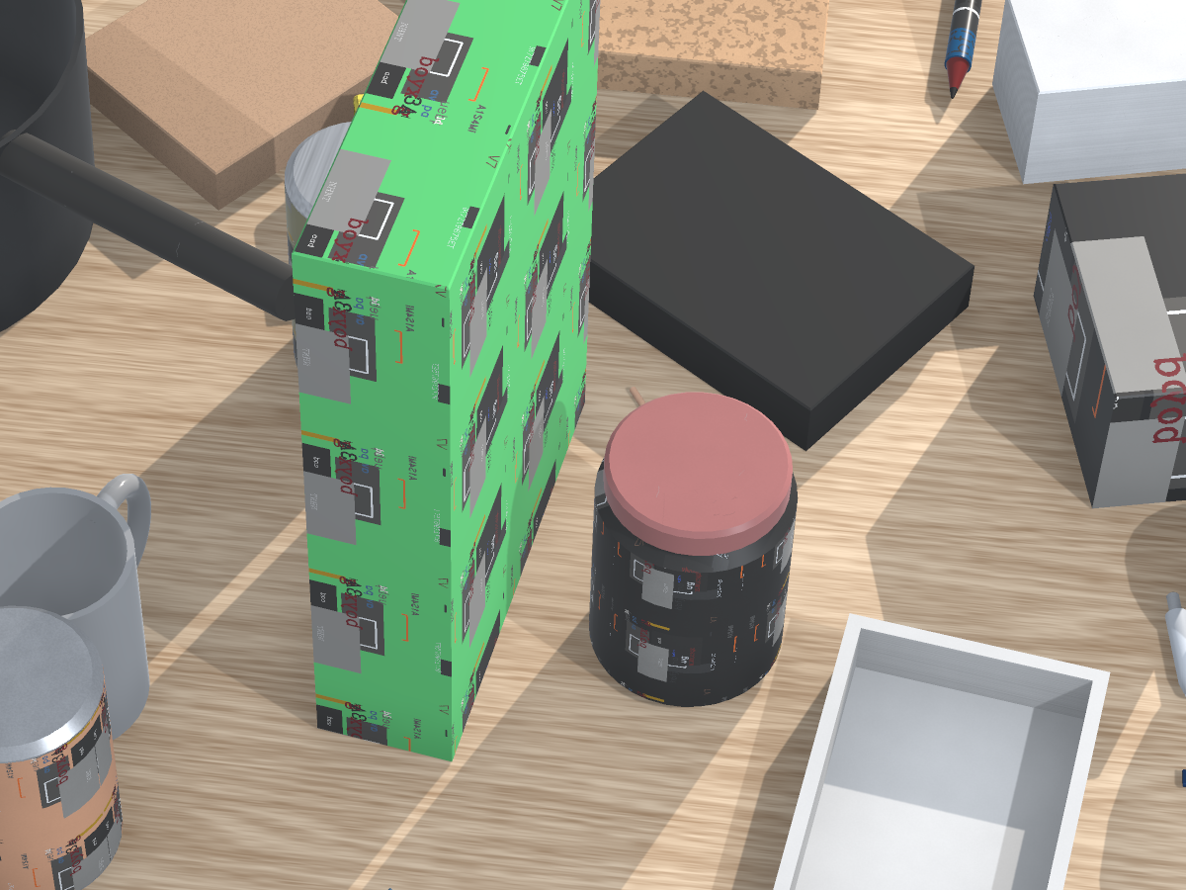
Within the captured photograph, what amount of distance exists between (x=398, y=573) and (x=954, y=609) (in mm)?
276

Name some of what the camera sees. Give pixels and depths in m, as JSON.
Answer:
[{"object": "box", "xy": [233, 81], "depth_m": 1.751}]

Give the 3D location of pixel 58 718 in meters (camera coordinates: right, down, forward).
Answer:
(-0.204, 0.104, 1.415)

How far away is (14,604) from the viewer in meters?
1.552

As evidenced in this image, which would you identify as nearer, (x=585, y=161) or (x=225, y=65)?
(x=585, y=161)

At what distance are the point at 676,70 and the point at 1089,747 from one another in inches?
16.92

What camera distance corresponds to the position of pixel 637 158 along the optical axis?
67.73 inches

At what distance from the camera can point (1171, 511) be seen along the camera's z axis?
1634 millimetres

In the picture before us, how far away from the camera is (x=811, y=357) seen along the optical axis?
164.6cm

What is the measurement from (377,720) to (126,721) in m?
0.106

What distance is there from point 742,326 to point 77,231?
30.9cm

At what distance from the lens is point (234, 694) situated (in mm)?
1559

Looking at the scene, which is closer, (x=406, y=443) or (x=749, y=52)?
(x=406, y=443)

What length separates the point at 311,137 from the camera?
1596 millimetres

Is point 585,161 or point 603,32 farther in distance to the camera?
point 603,32

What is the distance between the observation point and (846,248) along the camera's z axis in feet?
5.538

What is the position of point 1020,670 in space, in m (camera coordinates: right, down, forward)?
(0.178, 0.094, 1.545)

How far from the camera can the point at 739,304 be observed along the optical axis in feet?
5.463
